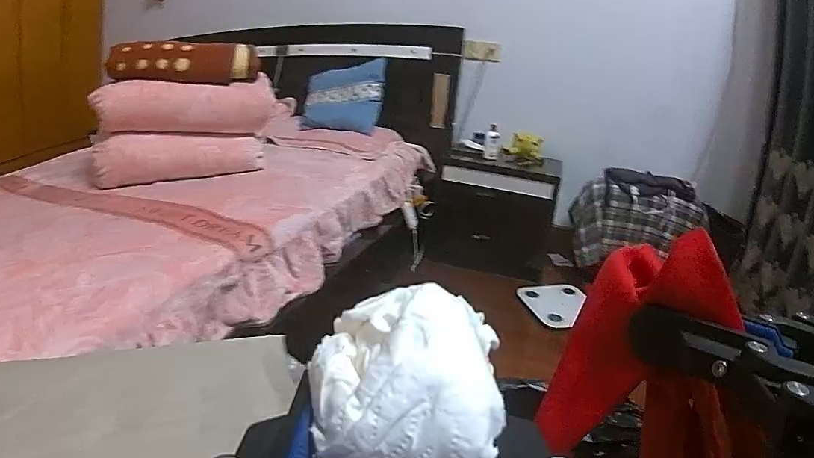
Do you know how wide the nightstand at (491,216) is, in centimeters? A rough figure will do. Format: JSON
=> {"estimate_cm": 50}
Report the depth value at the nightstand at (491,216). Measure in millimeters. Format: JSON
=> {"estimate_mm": 1825}
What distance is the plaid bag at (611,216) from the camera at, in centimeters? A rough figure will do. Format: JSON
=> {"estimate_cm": 173}
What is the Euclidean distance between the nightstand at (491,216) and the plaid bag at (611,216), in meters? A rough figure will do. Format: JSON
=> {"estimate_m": 0.51}
